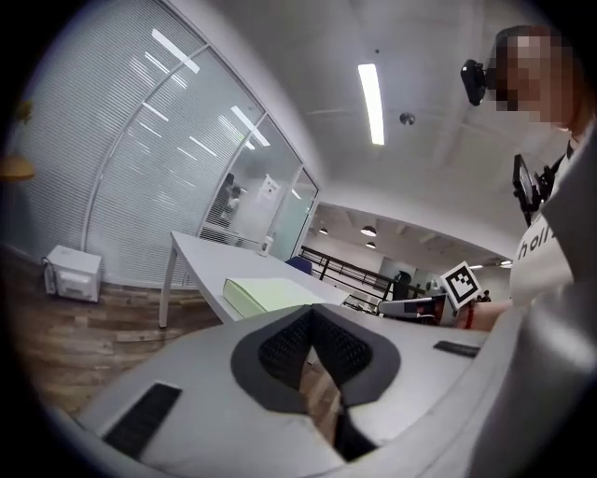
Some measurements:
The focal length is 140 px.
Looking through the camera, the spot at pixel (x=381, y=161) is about 2.79 metres away.
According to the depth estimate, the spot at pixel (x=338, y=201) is 3.09 metres from the camera.
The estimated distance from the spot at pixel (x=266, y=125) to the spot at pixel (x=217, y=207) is 1.19 metres.
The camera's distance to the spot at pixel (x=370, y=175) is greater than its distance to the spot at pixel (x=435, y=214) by 0.70 metres.
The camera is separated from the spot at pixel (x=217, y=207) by 1.40 metres.
